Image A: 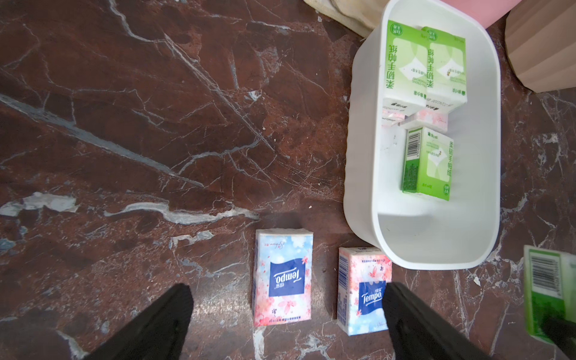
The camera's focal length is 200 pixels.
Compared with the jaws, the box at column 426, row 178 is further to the right in the image.
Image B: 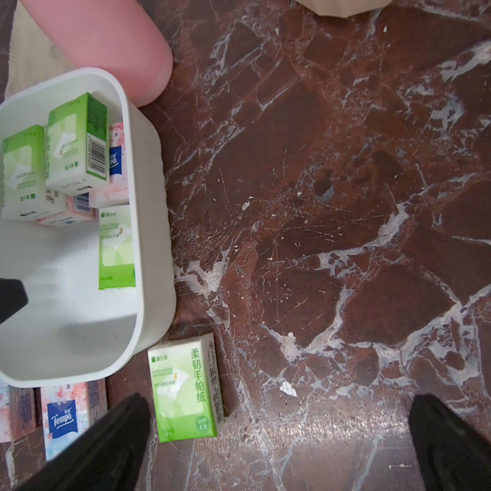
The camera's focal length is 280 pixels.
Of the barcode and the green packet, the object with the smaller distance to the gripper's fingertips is the green packet.
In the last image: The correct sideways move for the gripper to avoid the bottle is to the right.
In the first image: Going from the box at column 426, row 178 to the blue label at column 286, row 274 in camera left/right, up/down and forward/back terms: 6 in to the left, 3 in down and 2 in back.
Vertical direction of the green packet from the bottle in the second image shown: down
